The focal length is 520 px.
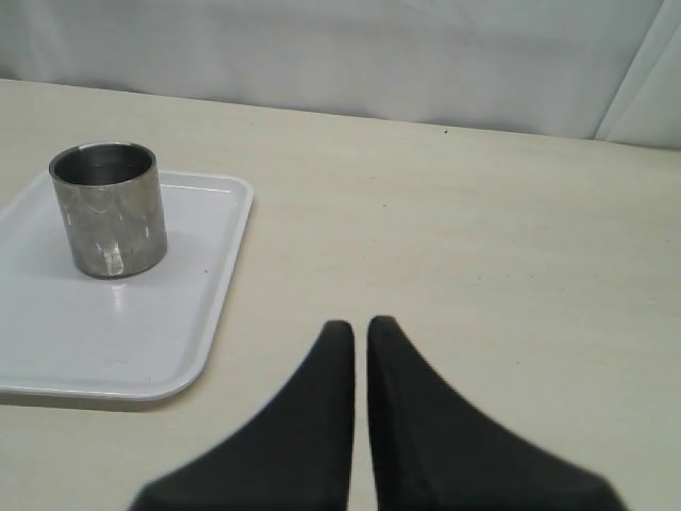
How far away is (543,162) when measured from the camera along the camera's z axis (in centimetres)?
60.4

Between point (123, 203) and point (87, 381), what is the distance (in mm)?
117

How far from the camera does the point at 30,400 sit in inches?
11.88

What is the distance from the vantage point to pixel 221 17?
61.5cm

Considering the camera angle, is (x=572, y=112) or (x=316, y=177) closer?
(x=316, y=177)

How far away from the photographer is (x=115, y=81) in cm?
68.2

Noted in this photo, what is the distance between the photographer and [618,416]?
32.7cm

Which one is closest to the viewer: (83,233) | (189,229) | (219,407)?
(219,407)

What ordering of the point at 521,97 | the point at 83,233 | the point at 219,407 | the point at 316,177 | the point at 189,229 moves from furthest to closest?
the point at 521,97, the point at 316,177, the point at 189,229, the point at 83,233, the point at 219,407

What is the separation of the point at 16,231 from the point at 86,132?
0.19 metres

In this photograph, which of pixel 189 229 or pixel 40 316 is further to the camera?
pixel 189 229

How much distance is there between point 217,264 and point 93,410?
0.14 m

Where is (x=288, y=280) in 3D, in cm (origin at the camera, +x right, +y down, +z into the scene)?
(-3.9, 3.6, 40.3)

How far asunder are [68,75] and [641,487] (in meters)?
0.74

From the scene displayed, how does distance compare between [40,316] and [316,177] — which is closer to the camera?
[40,316]

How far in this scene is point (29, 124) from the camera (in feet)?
1.92

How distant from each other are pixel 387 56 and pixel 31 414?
0.50 m

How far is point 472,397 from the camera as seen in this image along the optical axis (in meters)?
0.33

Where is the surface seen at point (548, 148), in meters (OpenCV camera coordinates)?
(0.252, -0.103, 0.636)

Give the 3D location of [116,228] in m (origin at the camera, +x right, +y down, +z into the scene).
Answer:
(-0.154, -0.004, 0.365)

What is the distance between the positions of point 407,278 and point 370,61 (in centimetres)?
31.6

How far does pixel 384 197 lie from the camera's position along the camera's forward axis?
1.689 ft

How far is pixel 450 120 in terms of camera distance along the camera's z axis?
65.9 centimetres
